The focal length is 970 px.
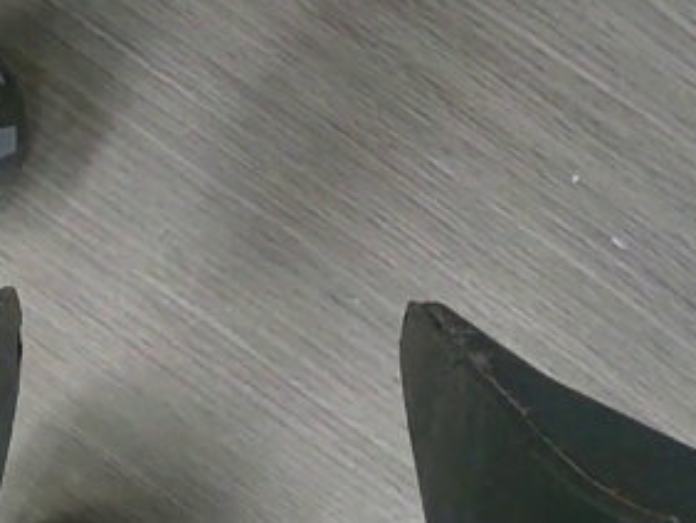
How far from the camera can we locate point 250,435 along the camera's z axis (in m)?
0.29

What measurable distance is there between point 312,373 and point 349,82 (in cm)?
8.6

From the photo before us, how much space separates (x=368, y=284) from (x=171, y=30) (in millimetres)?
93

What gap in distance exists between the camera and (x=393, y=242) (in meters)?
0.28

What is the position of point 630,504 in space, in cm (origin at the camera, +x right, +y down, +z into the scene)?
(2.1, 1.8, 7.6)

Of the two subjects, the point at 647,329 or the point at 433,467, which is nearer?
the point at 433,467

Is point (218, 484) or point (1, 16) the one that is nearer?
point (1, 16)

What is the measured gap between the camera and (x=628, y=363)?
288mm

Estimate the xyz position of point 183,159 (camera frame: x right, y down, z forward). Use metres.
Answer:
(-0.048, -0.030, 0.280)

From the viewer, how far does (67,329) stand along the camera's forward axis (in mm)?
289

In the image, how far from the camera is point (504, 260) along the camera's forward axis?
0.930 ft

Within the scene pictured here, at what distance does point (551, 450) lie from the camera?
0.09 meters

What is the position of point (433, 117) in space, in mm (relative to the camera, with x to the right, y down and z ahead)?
(23, -41, 277)

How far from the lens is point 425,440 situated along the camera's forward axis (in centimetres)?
13.6

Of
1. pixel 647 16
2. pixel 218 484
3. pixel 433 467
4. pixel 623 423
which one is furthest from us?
pixel 218 484

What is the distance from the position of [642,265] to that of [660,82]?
51 millimetres

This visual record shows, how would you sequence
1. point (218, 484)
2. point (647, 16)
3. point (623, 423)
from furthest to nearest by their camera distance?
point (218, 484) > point (647, 16) > point (623, 423)

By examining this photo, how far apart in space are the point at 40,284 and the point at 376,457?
113 millimetres

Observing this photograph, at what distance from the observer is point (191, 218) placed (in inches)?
11.13

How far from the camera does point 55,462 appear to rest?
11.65 inches

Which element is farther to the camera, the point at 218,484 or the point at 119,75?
the point at 218,484

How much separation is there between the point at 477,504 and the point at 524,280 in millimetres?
179

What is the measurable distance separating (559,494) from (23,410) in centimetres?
24.1
